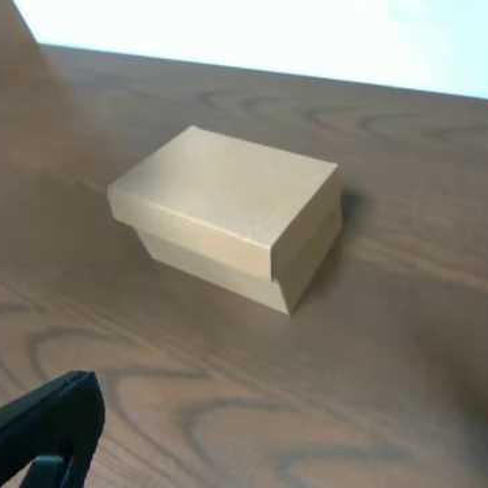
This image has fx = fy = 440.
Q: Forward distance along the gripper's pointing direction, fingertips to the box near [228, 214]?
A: approx. 0.304 m
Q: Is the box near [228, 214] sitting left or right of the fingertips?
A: left
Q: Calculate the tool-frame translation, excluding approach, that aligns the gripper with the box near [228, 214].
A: left 0.075 m, down 0.073 m
